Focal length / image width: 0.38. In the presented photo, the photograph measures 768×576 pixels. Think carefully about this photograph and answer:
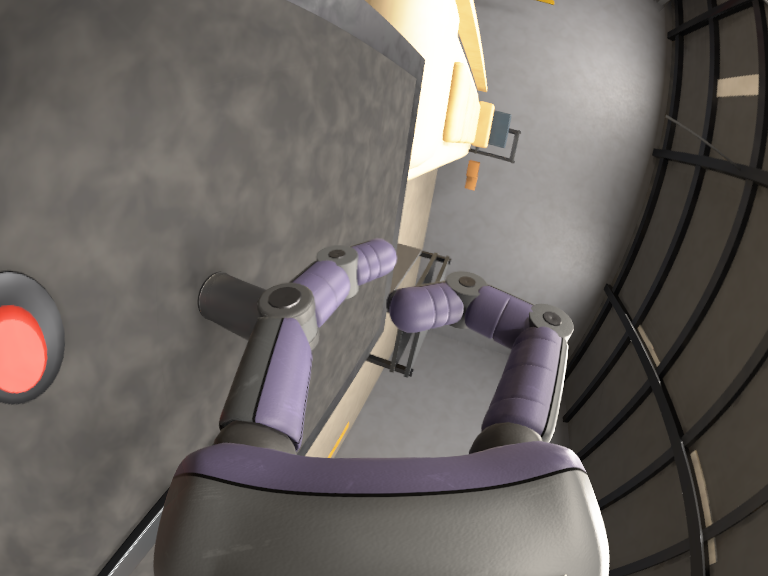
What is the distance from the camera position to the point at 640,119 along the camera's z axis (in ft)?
12.313

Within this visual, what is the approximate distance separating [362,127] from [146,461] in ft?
1.914

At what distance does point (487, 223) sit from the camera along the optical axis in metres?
6.342

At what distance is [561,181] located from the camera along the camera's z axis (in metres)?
5.234

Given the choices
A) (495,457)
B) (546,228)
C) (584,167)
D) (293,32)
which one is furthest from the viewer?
(546,228)

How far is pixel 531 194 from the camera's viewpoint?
564.2 centimetres

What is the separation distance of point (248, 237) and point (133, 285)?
0.146m

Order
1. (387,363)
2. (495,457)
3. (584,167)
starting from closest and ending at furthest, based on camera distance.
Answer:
1. (495,457)
2. (387,363)
3. (584,167)

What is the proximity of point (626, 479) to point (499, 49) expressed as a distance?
8.451 m

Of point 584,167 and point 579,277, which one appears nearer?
point 584,167

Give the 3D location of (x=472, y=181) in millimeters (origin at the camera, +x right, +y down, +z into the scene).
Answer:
(1550, -1865, 4683)

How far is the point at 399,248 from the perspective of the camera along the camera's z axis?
2.261 m

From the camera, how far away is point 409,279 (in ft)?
21.930

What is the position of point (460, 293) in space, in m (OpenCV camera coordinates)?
(0.027, 0.002, 0.099)

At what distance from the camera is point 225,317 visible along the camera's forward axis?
9.38 inches

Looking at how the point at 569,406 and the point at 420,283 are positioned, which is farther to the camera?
the point at 569,406

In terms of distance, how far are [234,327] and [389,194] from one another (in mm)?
579

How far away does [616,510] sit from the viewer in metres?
2.582

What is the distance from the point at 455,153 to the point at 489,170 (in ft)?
11.836

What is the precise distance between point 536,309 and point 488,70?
6.853m

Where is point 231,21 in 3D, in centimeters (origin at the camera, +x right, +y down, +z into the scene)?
(-13.4, -23.5, 15.2)

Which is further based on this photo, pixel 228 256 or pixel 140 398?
pixel 228 256

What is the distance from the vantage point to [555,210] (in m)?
5.580
